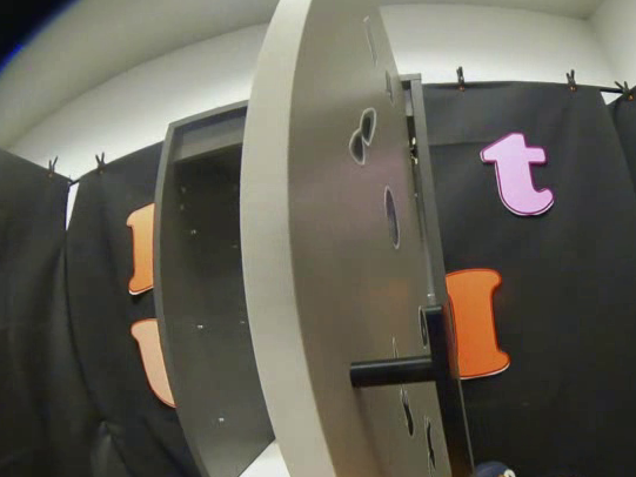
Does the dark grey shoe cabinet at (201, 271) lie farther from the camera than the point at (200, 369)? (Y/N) Y
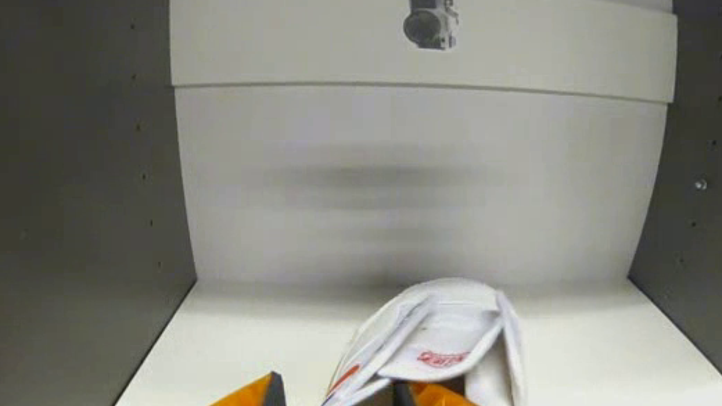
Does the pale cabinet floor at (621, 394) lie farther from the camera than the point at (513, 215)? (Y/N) N
